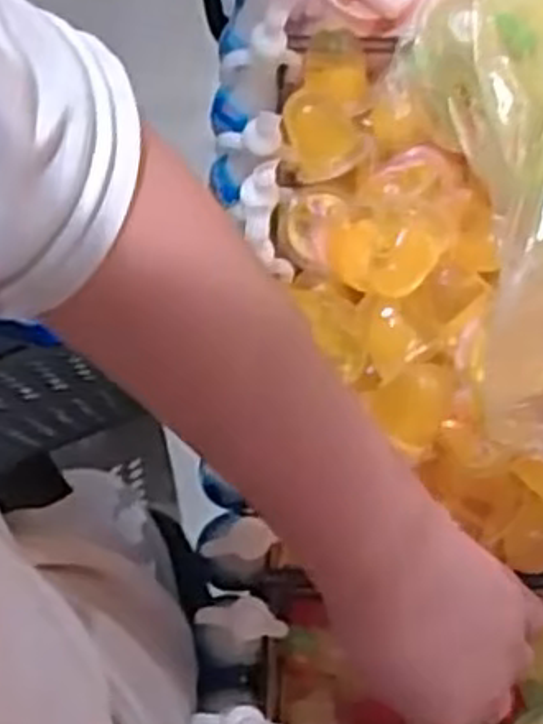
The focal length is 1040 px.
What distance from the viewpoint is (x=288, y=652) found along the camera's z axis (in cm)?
59.1

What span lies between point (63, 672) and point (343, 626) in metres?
0.148

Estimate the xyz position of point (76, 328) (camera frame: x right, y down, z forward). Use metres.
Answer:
(-0.070, -0.012, 0.389)

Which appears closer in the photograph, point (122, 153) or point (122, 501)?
point (122, 153)

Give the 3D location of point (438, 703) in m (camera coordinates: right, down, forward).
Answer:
(0.074, 0.150, 0.455)

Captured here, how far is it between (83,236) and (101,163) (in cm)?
2.5

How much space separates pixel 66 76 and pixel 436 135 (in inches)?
10.68

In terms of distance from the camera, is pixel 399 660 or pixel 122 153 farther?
pixel 399 660

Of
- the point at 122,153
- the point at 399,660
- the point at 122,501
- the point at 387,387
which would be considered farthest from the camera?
the point at 122,501

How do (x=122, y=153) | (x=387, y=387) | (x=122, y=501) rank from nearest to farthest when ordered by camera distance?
(x=122, y=153) → (x=387, y=387) → (x=122, y=501)

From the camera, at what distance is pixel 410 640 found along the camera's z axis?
441 millimetres

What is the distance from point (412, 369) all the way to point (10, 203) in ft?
0.776

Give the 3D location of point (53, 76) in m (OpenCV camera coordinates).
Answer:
(-0.068, -0.090, 0.335)

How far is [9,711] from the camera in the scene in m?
0.310

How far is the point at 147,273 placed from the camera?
1.223 feet

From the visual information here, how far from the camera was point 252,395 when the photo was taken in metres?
0.404

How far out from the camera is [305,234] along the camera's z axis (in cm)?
59.2

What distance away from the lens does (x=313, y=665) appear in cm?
59.0

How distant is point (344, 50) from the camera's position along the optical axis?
1.973ft

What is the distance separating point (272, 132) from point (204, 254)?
0.650 feet

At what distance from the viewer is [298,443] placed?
0.414 metres

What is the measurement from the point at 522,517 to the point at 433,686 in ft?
0.409
